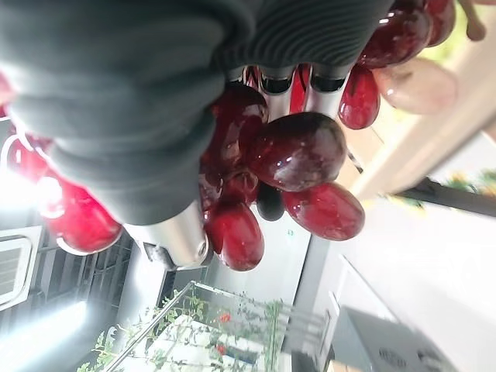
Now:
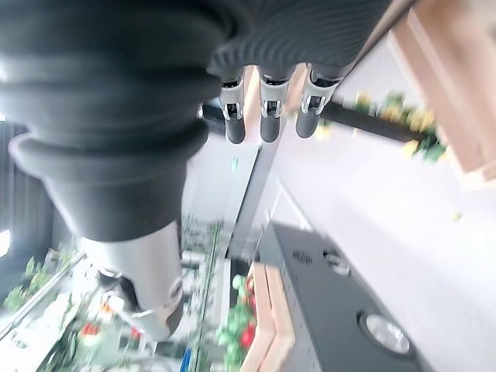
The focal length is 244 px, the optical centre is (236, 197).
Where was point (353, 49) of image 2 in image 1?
on the gripper
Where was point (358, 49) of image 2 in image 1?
on the gripper
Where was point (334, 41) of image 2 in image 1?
on the gripper
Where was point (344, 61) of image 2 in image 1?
on the gripper
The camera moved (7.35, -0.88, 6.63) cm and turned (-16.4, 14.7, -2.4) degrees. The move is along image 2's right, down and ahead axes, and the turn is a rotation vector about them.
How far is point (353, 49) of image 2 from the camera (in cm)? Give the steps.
Same point in image 1: it moves with the camera, so can't triangulate
Depth by eye ~ 7.5 cm
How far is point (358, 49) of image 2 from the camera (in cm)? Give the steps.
Same point in image 1: it moves with the camera, so can't triangulate
Depth by eye ~ 7.6 cm
